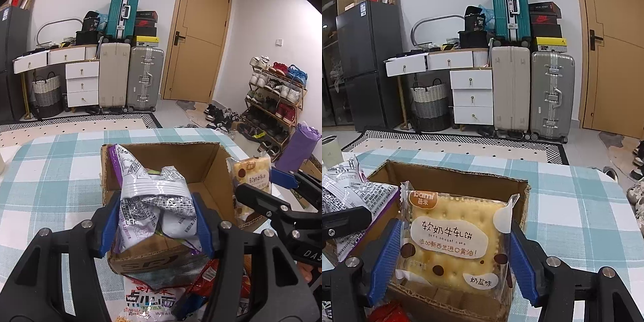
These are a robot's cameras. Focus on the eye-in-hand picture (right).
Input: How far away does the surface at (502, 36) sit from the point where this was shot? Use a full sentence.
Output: From the lens, the surface at (502, 36) is about 1.4 m away.
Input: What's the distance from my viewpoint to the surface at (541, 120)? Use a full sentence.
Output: In this image, the depth of the surface at (541, 120) is roughly 1.6 m.
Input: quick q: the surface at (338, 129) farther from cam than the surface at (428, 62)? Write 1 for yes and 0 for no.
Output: 1
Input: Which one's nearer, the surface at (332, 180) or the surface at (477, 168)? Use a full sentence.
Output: For the surface at (332, 180) versus the surface at (477, 168), closer to the camera is the surface at (332, 180).
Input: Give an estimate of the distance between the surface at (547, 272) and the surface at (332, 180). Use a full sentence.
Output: The direct distance between the surface at (547, 272) and the surface at (332, 180) works out to 0.2 m.
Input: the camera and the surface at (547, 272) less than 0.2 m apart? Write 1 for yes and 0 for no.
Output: 1
